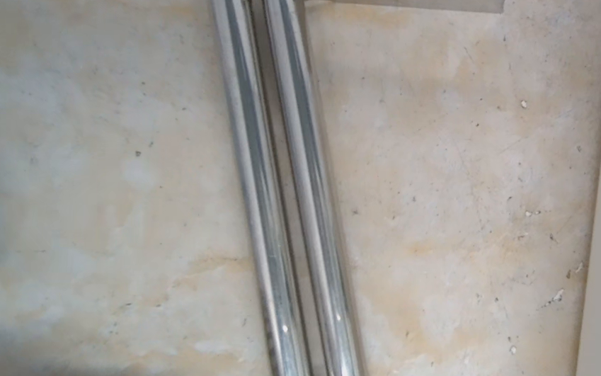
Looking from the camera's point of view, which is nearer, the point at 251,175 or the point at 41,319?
the point at 251,175

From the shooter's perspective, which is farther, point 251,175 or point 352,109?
point 352,109

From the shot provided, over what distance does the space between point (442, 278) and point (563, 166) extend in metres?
0.102

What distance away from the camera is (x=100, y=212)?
11.10 inches

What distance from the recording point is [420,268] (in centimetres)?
27.5

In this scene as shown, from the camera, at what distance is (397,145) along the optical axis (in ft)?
0.900

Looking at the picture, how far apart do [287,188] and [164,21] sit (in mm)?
106

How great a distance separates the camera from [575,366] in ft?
0.888

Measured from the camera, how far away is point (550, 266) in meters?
0.270

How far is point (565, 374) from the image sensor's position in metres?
0.271

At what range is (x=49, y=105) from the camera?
11.09 inches

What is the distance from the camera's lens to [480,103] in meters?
0.271

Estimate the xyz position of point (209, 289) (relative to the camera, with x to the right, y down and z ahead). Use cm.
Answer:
(-4.5, 5.1, 28.1)

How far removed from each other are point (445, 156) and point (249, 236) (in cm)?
11.8

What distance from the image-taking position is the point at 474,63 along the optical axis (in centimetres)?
27.1

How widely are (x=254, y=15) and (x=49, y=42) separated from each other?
0.340 feet

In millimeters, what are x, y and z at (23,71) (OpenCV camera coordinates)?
(-132, -56, 282)

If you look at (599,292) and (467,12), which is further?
(467,12)

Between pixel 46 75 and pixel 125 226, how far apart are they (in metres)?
0.081

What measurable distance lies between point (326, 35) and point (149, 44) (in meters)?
0.093

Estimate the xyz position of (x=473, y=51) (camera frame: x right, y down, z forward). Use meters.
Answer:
(0.105, -0.078, 0.271)
